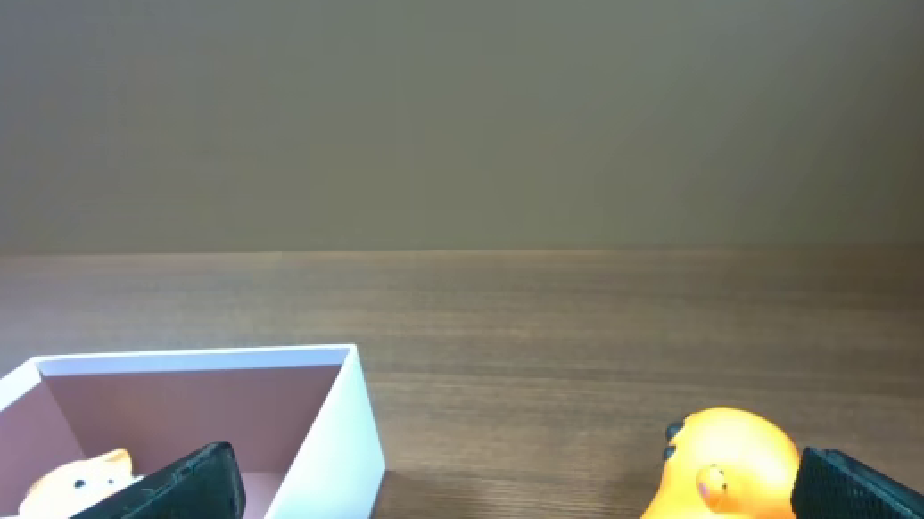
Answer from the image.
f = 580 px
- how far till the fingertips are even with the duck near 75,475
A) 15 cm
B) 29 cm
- A)
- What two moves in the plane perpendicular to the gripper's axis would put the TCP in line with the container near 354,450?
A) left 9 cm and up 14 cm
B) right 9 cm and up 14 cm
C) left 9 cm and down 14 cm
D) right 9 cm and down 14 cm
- C)
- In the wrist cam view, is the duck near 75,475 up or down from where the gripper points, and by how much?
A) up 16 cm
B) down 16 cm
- B)
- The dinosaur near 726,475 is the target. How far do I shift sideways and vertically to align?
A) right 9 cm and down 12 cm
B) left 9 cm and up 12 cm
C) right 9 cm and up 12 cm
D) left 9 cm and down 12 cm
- A)
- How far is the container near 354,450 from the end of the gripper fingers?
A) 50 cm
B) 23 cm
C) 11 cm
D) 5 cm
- B)
